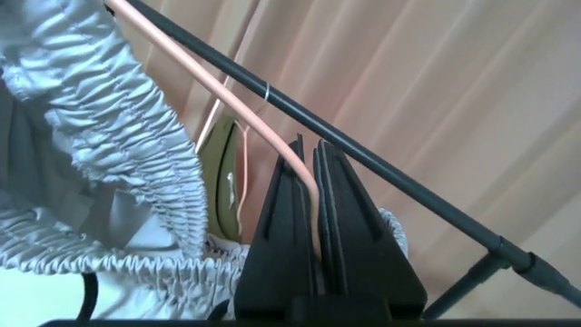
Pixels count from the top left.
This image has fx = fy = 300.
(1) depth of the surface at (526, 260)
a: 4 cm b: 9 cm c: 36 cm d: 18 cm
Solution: c
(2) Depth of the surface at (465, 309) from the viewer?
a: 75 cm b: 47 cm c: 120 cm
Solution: a
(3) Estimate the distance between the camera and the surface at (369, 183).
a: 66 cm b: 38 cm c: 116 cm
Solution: a
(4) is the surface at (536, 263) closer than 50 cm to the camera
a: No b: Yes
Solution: b
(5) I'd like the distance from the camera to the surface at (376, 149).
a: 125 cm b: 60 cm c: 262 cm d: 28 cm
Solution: b
